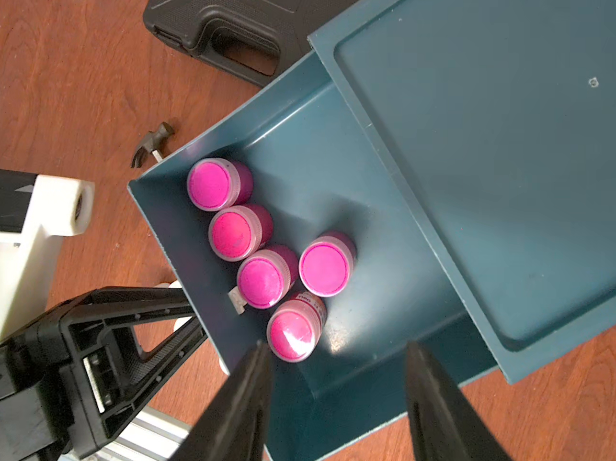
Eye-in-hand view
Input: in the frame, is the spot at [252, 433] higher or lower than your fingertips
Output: lower
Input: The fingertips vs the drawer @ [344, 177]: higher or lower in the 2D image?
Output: lower
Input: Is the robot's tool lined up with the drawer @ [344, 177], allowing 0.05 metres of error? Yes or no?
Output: yes
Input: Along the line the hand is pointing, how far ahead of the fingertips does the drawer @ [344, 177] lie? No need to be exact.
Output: 6 inches
